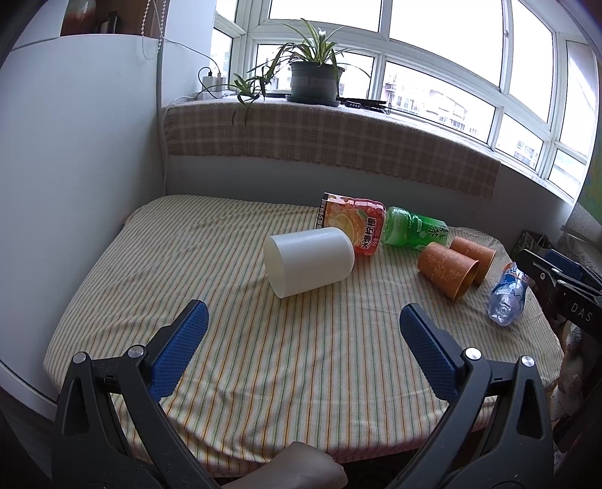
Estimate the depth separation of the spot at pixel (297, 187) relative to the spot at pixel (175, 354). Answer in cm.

Approx. 48.4 cm.

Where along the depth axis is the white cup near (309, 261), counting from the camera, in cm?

Approx. 24.9 cm.

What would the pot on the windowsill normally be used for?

It is normally used to hold soil and grow a plant.

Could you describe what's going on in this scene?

Several objects, including a white cylinder, a red package and some brownish-orange cups, lie on a surface with a striped cloth. Behind them is a wide bank of windows with a potted plant on the sill. Dark gripper arms with blue pads reach in from the bottom of the view.

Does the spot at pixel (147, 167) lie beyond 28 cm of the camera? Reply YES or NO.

YES.

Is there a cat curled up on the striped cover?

No, there is no cat on the striped cover.

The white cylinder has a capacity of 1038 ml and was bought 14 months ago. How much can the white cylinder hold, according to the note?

The white cylinder can hold 1038 ml.

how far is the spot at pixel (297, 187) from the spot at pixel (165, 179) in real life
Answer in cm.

Approx. 36.7 cm.

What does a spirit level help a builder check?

It helps a builder check whether a surface is perfectly horizontal or vertical.

